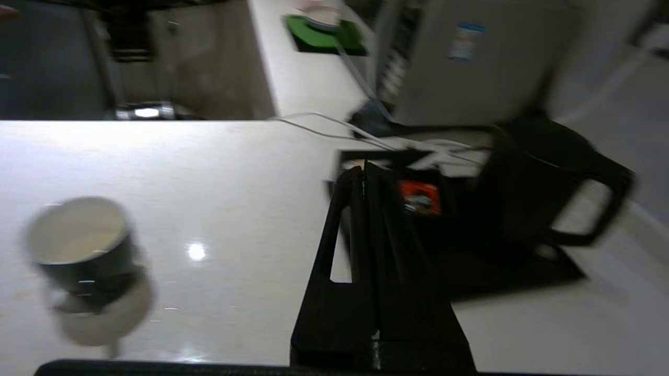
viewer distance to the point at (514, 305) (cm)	44.5
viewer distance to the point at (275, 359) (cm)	35.5
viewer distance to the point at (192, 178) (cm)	53.8
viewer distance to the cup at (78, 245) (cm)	34.4
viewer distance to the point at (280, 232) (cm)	48.4
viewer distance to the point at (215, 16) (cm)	154.4
